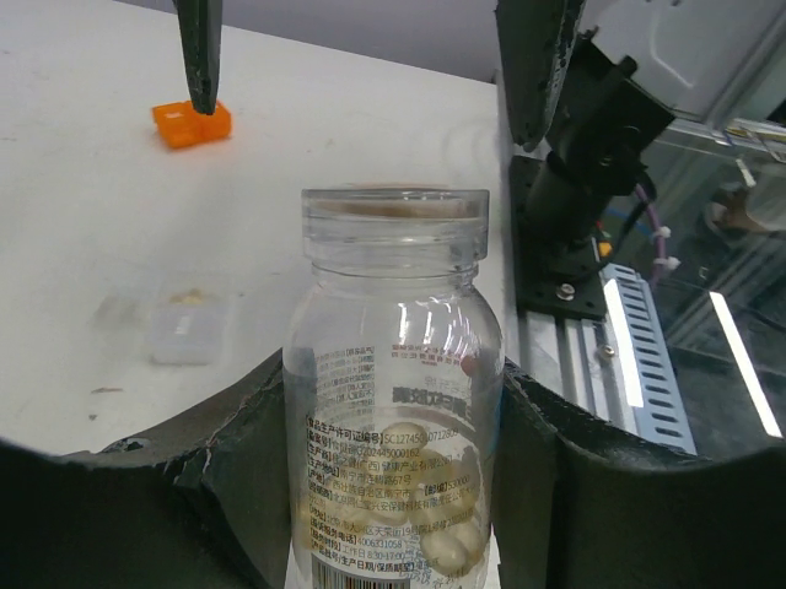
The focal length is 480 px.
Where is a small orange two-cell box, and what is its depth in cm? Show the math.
Pixel: (184, 128)
Edges: (157, 129), (229, 113)
Span in the image = sqrt((229 - 157)^2 + (129 - 113)^2) = 74 px
Real span: about 6.1 cm
Distance from the camera = focal length * real span / span in the image = 480 * 6.1 / 74 = 39.6 cm
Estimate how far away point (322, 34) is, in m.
0.619
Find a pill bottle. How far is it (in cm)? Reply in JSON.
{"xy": [394, 346], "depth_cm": 9.3}
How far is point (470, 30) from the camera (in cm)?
59.9
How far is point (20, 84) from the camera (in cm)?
43.8
